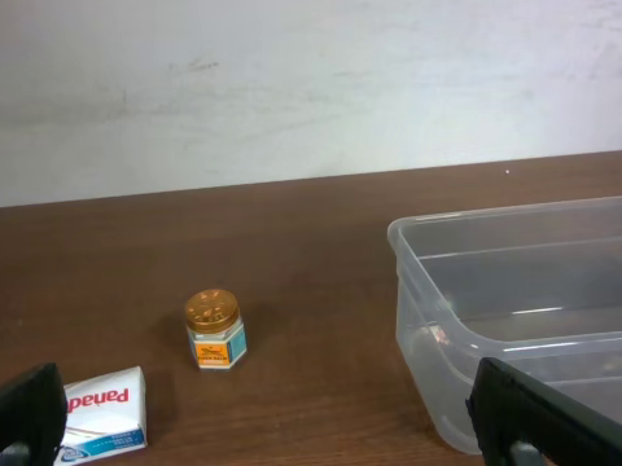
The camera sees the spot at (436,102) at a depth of 61 cm.
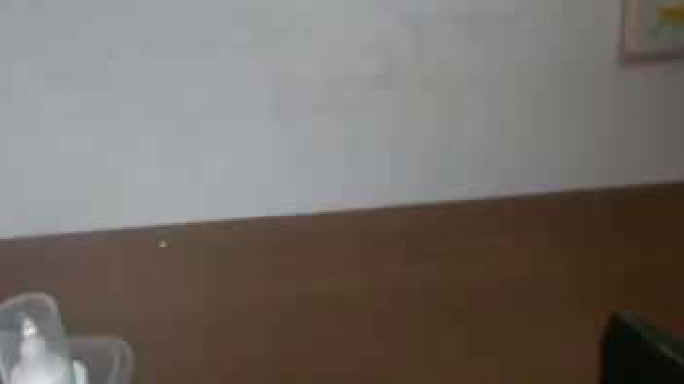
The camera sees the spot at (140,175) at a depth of 63 cm.
